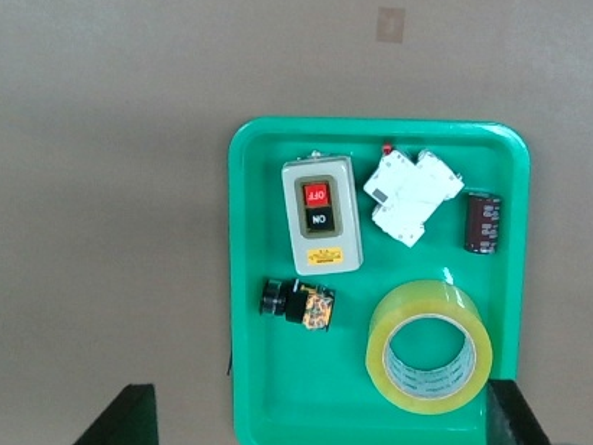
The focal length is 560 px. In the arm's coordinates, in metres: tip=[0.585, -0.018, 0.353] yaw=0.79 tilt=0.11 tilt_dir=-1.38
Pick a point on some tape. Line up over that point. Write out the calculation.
Tape: pixel (430, 392)
Going straight down, the gripper lands at: (370, 186)
Gap right in the picture ~ 0.051 m
Gap up in the picture ~ -0.190 m
Picture right, in the arm's axes = (cos(yaw), sin(yaw)) = (cos(0.79), sin(0.79)) = (0.704, 0.710)
Picture up, in the arm's axes = (-sin(yaw), cos(yaw)) = (-0.710, 0.704)
Move = gap right * picture right + gap up * picture up = 0.051 * (0.704, 0.710) + (-0.190) * (-0.710, 0.704) = (0.171, -0.098) m
New position = tip + move = (0.585, -0.018) + (0.171, -0.098) = (0.756, -0.116) m
Length of the move = sqrt(0.171**2 + (-0.098)**2) = 0.197 m
Lined up before the move (within 0.02 m)? 0.197 >= 0.02, so no
